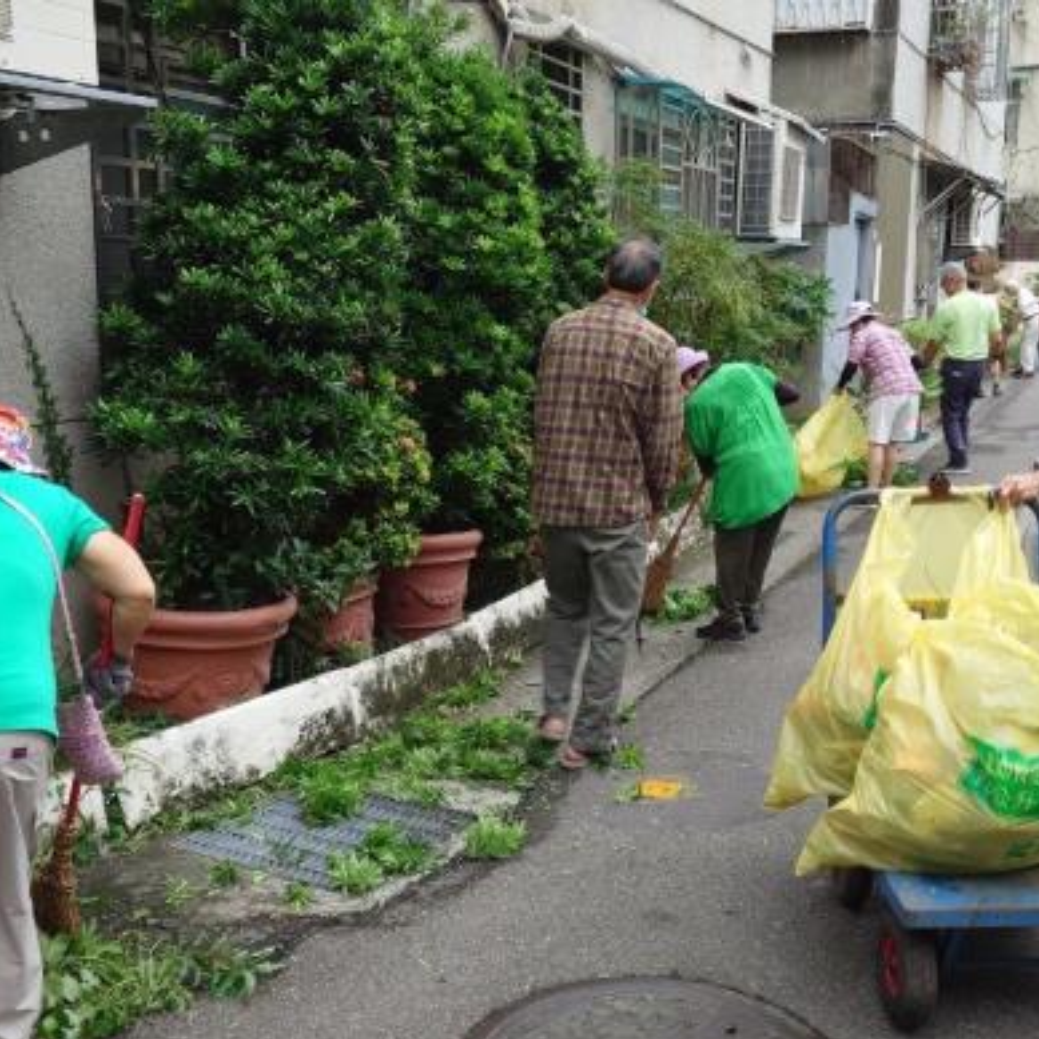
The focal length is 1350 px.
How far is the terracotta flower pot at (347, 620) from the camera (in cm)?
587.1
